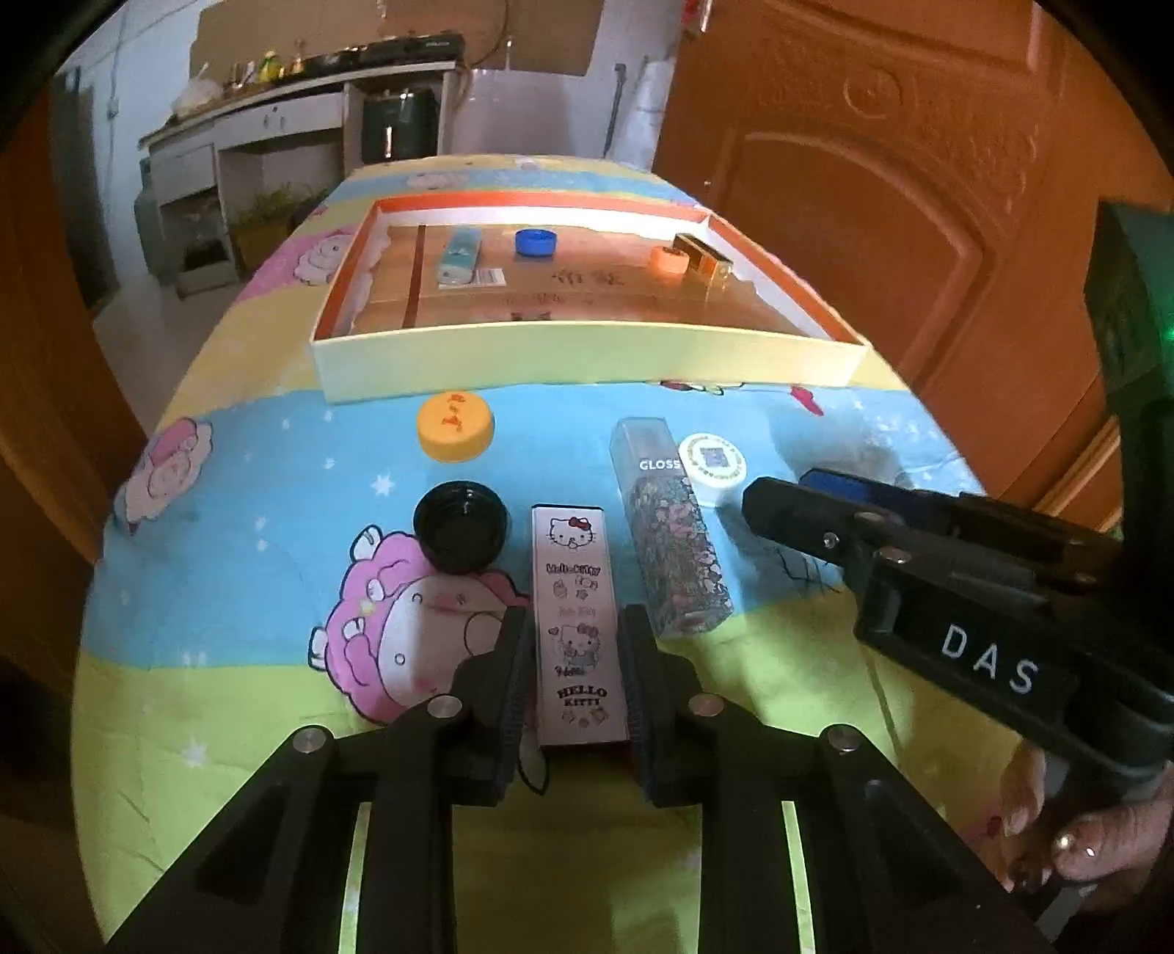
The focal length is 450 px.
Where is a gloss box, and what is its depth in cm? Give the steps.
Location: (671, 525)
Edge pixels: (631, 535), (702, 514)
Size in the image = sqrt((702 - 631)^2 + (535 - 514)^2) = 74 px
Actual size: about 2.5 cm
Depth = focal length * actual size / size in the image = 450 * 2.5 / 74 = 15.2 cm
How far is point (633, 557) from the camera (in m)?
0.154
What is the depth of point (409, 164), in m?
0.518
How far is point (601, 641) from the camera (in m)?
0.118
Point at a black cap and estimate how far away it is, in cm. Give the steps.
Location: (460, 525)
Edge pixels: (413, 528), (508, 528)
Size in the image = 508 - 413 = 95 px
Actual size: about 3.0 cm
Depth = focal length * actual size / size in the image = 450 * 3.0 / 95 = 14.2 cm
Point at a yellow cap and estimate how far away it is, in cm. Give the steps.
Location: (454, 425)
Edge pixels: (416, 427), (494, 427)
Size in the image = 494 - 416 = 78 px
Actual size: about 3.0 cm
Depth = focal length * actual size / size in the image = 450 * 3.0 / 78 = 17.3 cm
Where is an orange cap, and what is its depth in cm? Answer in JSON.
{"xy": [671, 261], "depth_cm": 29.8}
